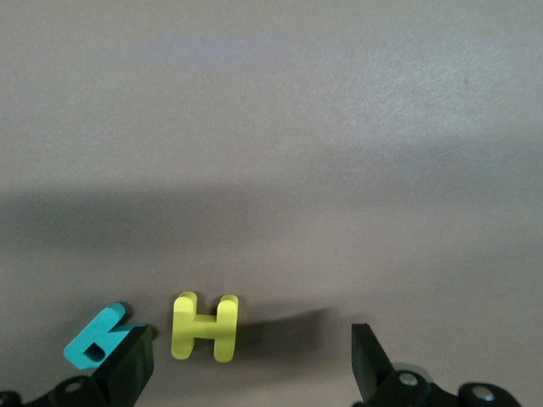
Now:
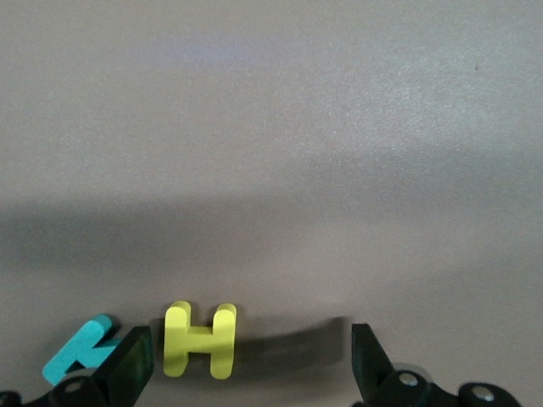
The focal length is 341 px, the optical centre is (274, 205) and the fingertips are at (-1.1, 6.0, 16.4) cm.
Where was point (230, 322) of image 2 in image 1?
[233, 312]
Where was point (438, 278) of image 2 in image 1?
[436, 270]
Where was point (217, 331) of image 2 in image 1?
[220, 319]
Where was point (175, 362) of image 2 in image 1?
[181, 346]
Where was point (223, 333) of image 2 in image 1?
[225, 322]
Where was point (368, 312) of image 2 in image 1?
[368, 302]
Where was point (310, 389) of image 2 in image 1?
[305, 368]
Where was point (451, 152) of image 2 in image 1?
[451, 147]
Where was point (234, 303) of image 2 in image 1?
[236, 293]
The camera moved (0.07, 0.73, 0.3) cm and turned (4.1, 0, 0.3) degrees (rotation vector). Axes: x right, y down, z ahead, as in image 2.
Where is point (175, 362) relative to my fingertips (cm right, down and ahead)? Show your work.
Match in image 1: (181, 346)
Lens distortion: small
Without the rotation = (181, 346) rotated by (-4.1, 0, -0.3) degrees = (179, 376)
Disparity in y = 376 - 362 = 14 px
Pixels from centre = 376 - 205 = 171 px
Depth = (focal length · move down - pixels from centre · move ahead) / disparity = (341 · 0.73 - 171 · 0.3) / 14 = (248.93 - 51.3) / 14 = 197.63 / 14 = 14.1 cm
Right of the camera ≈ -4.2 cm
Down from the camera ≈ 6.6 cm
From the fingertips = (right, down, depth) - fingertips = (-4.2, 6.6, 14.1) - (-1.1, 6.0, 16.4) = (-3.1, 0.6, -2.3) cm
Between the fingers? maybe
